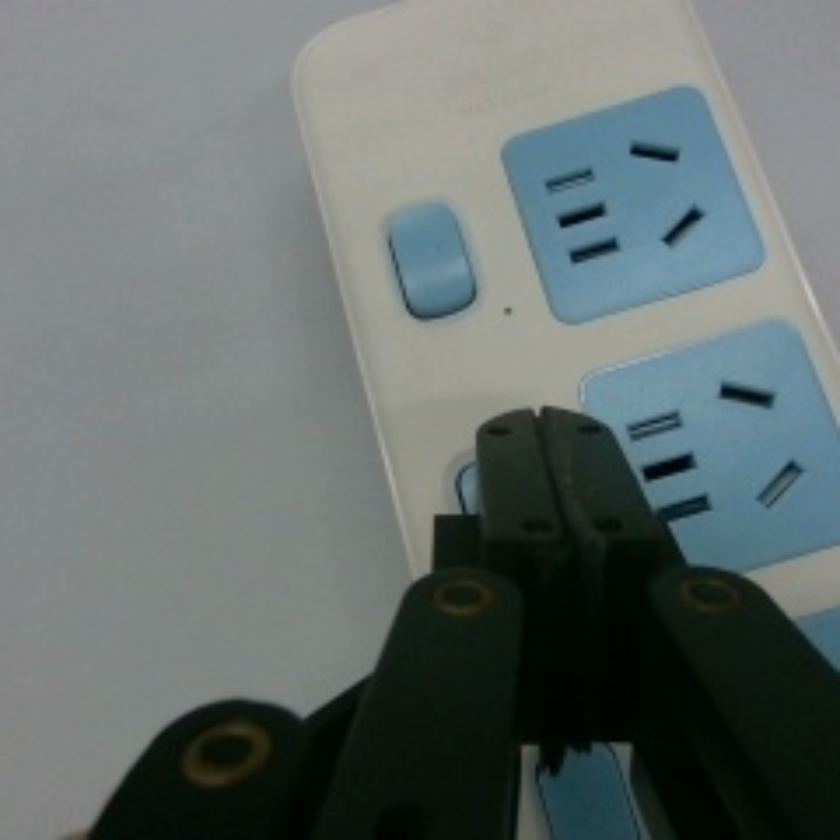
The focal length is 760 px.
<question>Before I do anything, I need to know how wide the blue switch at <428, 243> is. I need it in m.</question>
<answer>0.011</answer>
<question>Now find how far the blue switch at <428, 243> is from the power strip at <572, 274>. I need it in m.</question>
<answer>0.023</answer>
